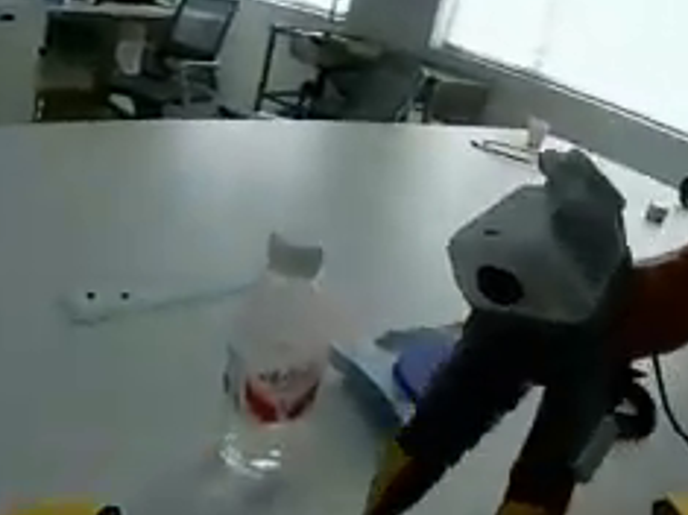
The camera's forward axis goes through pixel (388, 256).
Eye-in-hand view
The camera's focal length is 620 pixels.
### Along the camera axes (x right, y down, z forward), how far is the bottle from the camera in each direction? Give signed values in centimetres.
(-6.5, 7.1, 34.5)

